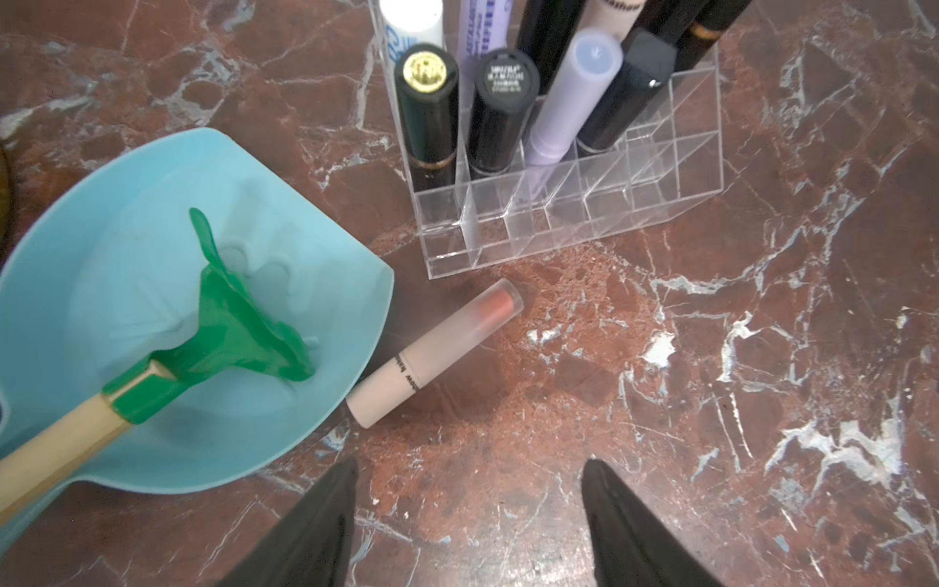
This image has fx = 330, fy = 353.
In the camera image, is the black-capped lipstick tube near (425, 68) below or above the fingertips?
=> above
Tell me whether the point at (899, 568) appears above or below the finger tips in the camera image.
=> below
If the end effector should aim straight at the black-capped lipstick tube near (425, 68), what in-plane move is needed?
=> left: 0.012 meters; up: 0.099 meters
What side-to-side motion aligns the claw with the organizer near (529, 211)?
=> right: 0.034 meters
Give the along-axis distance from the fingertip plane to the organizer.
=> about 0.116 meters
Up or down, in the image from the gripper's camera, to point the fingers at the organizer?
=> up
